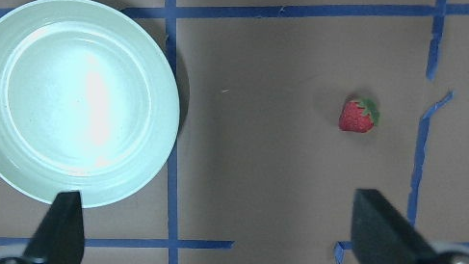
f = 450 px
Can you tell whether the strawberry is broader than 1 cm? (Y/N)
Y.
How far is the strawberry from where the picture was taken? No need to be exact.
39 cm.
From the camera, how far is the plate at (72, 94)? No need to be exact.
42 cm.
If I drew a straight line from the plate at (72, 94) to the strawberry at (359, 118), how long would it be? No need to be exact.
26 cm.
